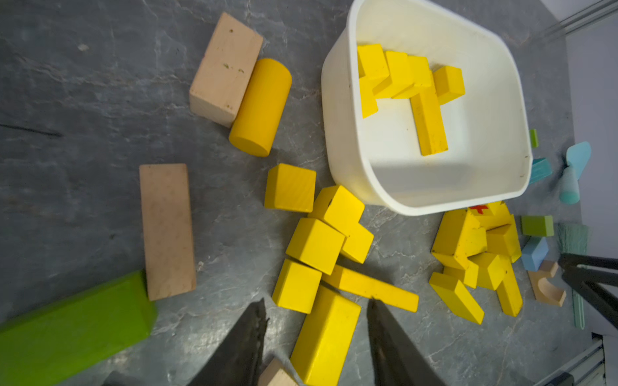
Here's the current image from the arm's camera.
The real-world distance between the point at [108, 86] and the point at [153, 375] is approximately 17.1 cm.
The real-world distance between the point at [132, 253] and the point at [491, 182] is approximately 36.6 cm.
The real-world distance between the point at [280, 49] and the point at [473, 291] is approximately 35.5 cm.
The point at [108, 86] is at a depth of 13.9 cm.
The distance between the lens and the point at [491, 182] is 27.4 cm.
